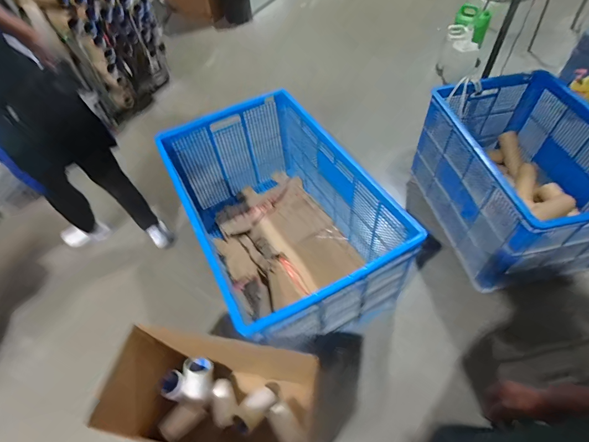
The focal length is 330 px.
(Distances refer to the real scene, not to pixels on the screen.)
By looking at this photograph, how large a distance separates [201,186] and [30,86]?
76.6 centimetres

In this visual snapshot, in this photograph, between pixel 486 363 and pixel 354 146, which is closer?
pixel 486 363

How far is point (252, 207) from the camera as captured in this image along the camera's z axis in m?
1.796

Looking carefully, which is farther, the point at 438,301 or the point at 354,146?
the point at 354,146

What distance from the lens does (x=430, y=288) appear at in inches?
59.60

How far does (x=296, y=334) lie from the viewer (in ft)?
3.712

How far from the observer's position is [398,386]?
135.1 cm

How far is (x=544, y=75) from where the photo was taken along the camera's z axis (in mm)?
1603

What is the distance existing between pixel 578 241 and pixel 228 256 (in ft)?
4.757

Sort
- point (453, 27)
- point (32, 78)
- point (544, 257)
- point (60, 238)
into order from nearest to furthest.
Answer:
point (32, 78) < point (544, 257) < point (60, 238) < point (453, 27)

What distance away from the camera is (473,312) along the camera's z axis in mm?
1463

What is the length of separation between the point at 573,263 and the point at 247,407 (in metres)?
1.467

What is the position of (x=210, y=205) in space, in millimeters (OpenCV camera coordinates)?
(-440, -83, 1732)

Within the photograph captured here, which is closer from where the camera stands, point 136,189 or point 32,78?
point 32,78

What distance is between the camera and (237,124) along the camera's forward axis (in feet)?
5.398

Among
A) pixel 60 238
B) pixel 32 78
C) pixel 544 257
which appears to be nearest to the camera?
pixel 32 78

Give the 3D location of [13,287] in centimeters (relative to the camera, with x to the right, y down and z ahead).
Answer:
(-141.1, 33.1, 165.1)

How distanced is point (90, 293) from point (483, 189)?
6.228 ft

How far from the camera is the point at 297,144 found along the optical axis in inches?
67.74

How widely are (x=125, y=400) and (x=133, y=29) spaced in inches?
90.30

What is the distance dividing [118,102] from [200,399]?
2.185m

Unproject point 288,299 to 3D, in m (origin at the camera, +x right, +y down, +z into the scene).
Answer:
(-0.030, 0.342, 1.455)

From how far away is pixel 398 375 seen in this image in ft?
4.504
